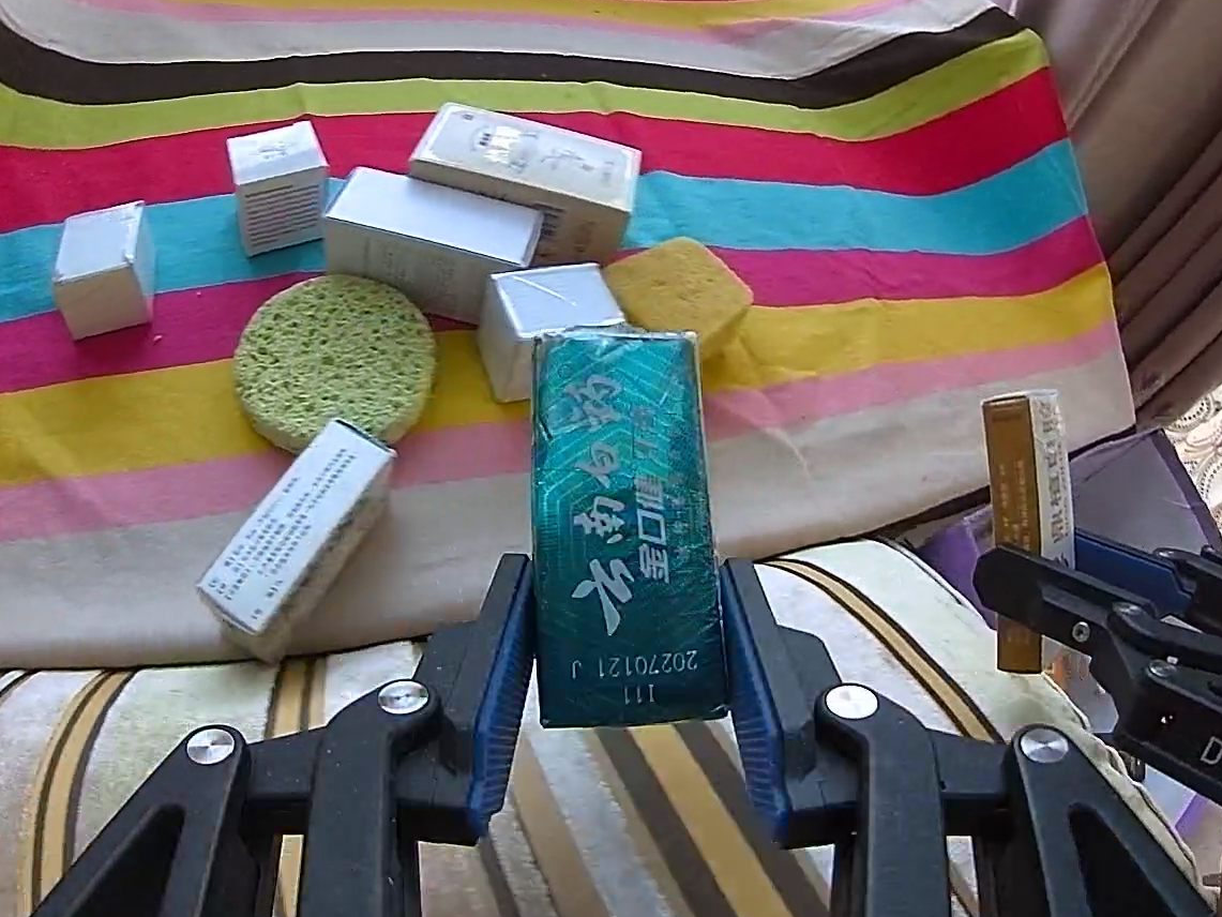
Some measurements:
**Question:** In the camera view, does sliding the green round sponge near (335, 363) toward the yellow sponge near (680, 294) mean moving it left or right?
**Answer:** Right.

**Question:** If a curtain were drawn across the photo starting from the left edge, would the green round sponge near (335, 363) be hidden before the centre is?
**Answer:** Yes.

